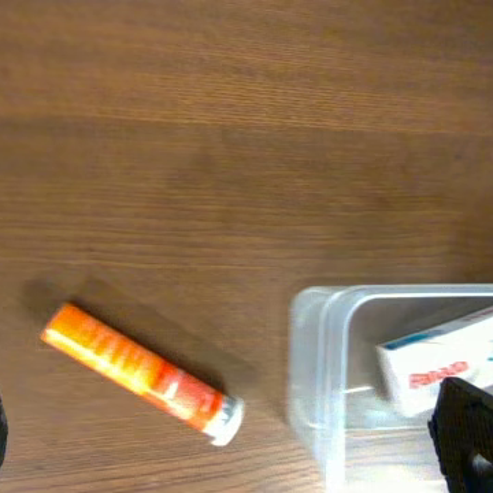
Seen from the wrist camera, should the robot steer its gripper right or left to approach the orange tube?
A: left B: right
A: left
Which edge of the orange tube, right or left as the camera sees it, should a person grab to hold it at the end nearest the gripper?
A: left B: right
B: right
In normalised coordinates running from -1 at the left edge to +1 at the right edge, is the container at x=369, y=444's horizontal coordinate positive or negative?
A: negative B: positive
B: positive
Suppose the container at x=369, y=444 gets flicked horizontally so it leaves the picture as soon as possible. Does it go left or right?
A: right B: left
A: right
